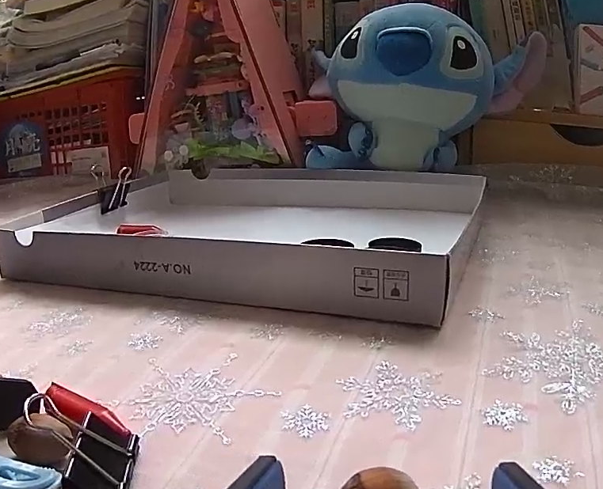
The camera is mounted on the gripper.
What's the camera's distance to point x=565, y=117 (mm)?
I'd estimate 542 mm.

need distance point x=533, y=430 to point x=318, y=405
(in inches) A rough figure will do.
It comes to 3 in.

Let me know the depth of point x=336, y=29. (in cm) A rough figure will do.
It's about 65 cm away.

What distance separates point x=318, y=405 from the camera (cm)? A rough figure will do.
The camera is 21 cm from point x=318, y=405.

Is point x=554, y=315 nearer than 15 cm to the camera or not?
no

